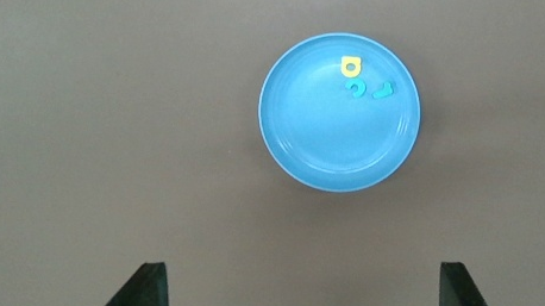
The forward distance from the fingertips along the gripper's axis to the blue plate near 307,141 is 42.2 cm.
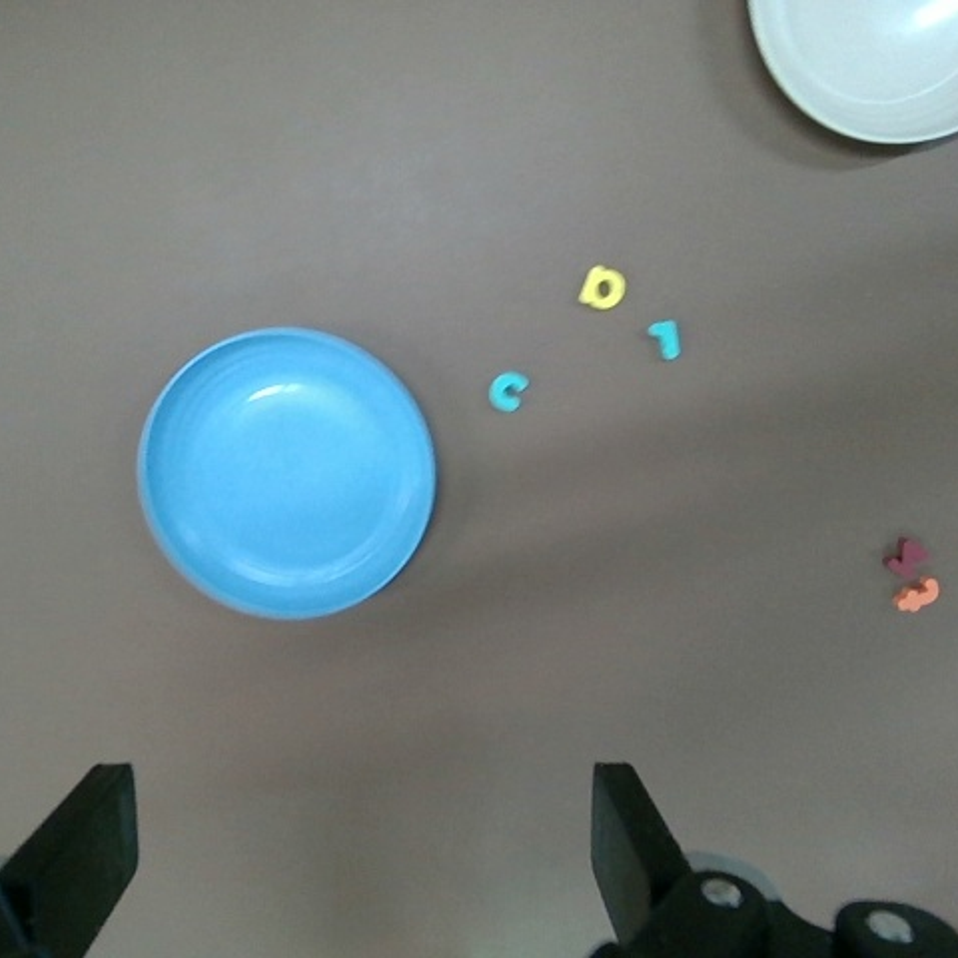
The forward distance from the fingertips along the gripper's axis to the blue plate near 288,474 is 37.8 cm.
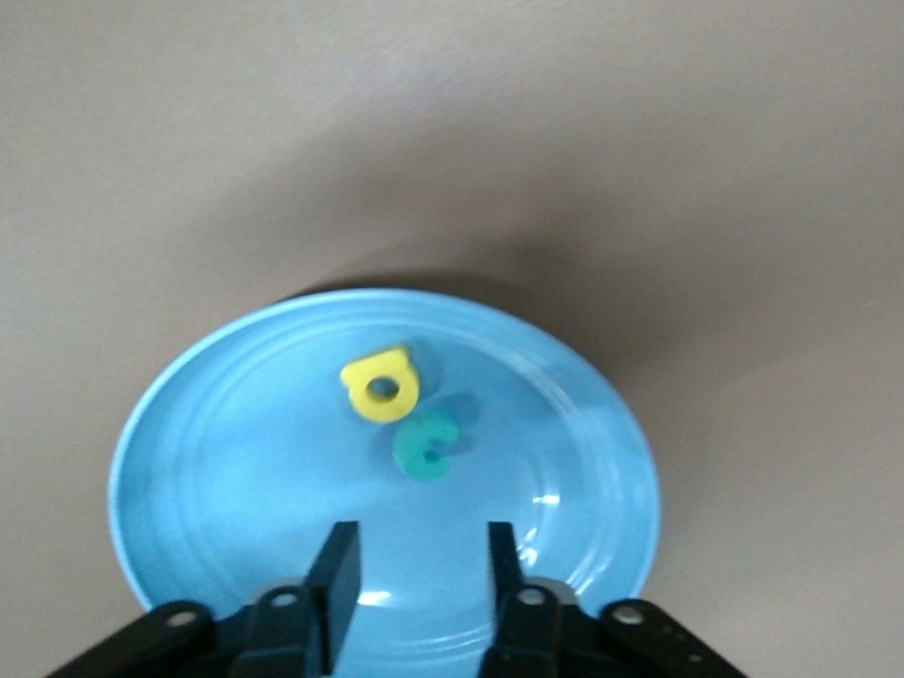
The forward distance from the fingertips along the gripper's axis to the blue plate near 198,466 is 3.7 cm.
